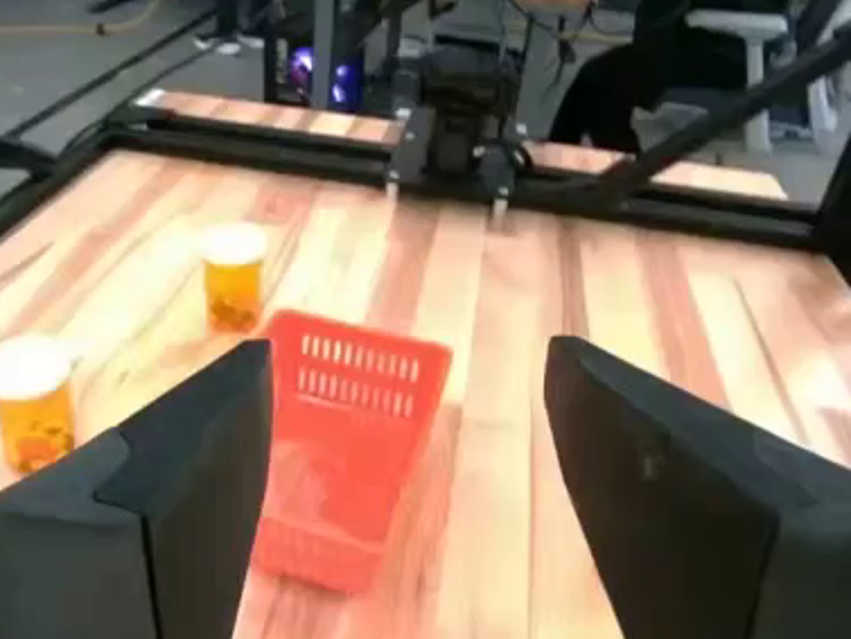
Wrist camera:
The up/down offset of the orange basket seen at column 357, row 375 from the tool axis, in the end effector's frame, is 179 mm down.
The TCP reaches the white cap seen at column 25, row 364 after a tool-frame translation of 183 mm left, 137 mm down and 244 mm forward.
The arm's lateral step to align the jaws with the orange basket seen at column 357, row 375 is 7 mm left.
